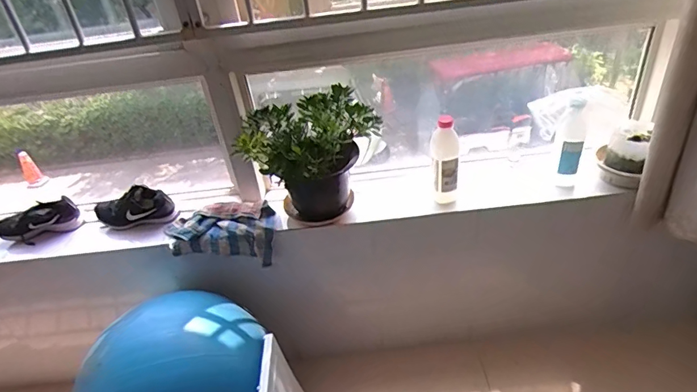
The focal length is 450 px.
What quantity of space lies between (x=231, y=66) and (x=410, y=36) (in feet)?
1.511

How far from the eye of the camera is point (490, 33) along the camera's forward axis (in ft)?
3.808

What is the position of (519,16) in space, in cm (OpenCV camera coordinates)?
(42.7, -44.7, 113.0)

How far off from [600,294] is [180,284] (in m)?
1.388

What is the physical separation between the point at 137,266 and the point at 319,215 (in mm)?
681

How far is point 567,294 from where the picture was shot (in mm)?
1572

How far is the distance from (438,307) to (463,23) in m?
0.943

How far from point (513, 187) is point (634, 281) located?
60.7 centimetres

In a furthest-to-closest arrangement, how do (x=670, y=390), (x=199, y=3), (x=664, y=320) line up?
(x=664, y=320) > (x=670, y=390) > (x=199, y=3)

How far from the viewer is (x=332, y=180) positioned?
1171 millimetres

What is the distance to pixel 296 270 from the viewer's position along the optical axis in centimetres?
141.1

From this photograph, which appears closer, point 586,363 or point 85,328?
point 586,363

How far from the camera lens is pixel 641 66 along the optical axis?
1.239 meters

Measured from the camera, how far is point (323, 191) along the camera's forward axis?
46.47 inches

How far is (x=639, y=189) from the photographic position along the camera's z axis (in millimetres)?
1163

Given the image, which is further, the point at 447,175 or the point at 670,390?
the point at 670,390

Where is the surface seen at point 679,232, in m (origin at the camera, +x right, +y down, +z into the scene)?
(0.849, 0.093, 1.163)

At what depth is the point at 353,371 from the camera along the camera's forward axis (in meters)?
1.611

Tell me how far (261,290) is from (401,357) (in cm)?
56.9

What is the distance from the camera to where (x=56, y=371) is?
1808 millimetres

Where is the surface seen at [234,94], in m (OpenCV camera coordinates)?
(-0.320, -0.285, 1.274)

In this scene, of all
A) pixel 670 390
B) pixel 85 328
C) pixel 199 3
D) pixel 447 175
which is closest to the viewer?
pixel 199 3

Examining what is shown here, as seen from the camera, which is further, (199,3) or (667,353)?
(667,353)
